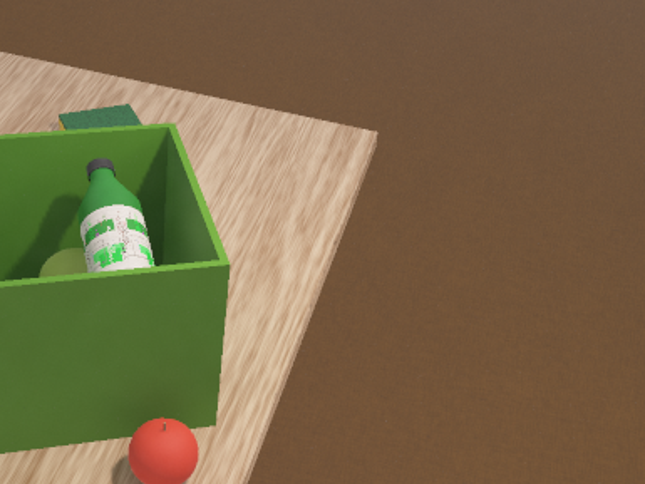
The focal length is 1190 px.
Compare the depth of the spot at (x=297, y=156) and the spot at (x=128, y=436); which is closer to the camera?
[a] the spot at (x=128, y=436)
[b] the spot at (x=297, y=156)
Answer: [a] the spot at (x=128, y=436)
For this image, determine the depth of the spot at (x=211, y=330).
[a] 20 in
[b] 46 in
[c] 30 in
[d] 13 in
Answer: [b] 46 in
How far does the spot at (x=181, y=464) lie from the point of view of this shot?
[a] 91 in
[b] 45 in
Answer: [b] 45 in
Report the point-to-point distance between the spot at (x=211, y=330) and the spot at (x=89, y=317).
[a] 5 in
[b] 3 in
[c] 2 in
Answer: [a] 5 in
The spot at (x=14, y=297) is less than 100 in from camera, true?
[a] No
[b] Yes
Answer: [b] Yes
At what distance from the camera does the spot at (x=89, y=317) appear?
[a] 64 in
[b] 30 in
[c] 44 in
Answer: [c] 44 in
